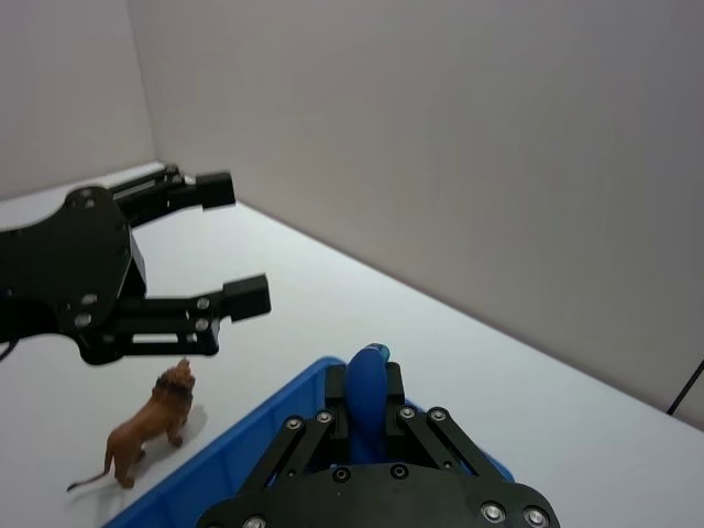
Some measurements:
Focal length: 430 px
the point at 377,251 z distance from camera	62.1 cm
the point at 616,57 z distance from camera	34.9 cm
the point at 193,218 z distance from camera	72.4 cm
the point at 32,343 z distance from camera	47.9 cm
